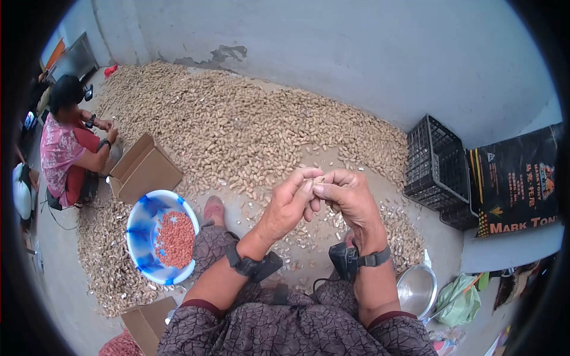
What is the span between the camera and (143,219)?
0.550 metres

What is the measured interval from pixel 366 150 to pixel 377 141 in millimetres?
116

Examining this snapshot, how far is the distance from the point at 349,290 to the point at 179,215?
0.688m

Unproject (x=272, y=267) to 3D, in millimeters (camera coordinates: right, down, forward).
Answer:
(-34, 153, 288)

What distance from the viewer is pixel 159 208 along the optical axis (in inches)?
25.04

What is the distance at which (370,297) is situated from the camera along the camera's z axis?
25.1 cm

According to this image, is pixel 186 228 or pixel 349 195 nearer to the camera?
pixel 349 195

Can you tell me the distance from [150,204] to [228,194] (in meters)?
0.351

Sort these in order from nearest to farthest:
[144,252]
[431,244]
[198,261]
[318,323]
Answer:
[318,323]
[198,261]
[144,252]
[431,244]

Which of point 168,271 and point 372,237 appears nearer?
point 372,237

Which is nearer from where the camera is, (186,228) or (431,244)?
(186,228)

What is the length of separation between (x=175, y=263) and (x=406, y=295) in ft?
3.393

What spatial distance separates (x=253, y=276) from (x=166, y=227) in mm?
563

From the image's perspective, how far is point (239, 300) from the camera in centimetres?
29.9

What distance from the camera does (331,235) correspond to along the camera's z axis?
0.737 m

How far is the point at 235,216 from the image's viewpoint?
2.369 feet

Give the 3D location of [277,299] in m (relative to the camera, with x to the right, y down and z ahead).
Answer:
(-0.031, 0.265, 0.334)

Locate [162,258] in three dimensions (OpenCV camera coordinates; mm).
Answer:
(-547, 340, 576)

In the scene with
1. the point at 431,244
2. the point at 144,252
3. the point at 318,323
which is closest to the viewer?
the point at 318,323

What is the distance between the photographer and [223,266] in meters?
0.252

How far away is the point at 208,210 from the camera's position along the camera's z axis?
2.166 ft

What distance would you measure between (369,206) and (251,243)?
0.597 ft

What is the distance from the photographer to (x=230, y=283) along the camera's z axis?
0.246m
